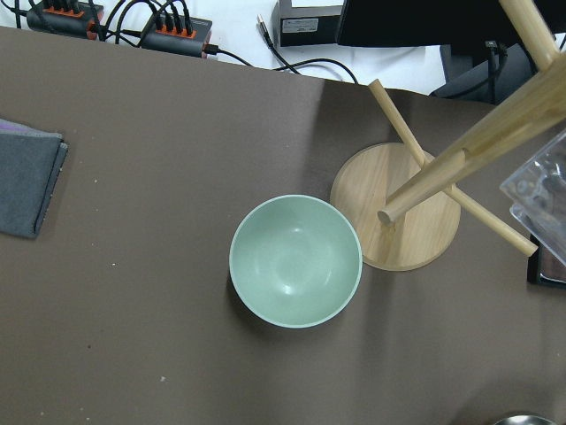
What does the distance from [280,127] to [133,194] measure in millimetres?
192

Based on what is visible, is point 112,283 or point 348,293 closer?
point 348,293

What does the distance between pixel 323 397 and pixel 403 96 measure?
0.364 meters

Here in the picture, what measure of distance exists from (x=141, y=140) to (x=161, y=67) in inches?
3.82

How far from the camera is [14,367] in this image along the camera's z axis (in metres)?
0.447

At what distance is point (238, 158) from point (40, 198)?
232mm

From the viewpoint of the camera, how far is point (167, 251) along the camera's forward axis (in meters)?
0.471

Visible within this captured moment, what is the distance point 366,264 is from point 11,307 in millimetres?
405

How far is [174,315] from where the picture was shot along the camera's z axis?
0.458 meters

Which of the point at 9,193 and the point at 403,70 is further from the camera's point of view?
the point at 403,70

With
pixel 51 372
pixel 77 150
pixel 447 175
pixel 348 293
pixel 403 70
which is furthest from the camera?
pixel 403 70

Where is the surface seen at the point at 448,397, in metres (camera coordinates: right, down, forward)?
(0.179, 0.202, 0.445)

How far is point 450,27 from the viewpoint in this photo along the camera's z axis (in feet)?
1.533

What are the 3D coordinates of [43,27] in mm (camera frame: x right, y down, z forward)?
(-351, -269, 595)

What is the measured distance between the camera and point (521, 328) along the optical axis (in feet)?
1.504

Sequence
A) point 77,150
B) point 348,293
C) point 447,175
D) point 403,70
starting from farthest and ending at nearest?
point 403,70 > point 77,150 > point 348,293 > point 447,175

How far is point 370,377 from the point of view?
44.8 centimetres

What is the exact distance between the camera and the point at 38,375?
0.446m

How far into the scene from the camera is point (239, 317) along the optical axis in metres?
0.459

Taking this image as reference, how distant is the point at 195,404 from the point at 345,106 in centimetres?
38.3

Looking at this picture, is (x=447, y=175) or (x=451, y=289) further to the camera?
(x=451, y=289)

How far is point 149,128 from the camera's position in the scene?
49.7 centimetres

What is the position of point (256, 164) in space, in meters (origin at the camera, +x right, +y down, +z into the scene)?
(-0.034, -0.056, 0.490)
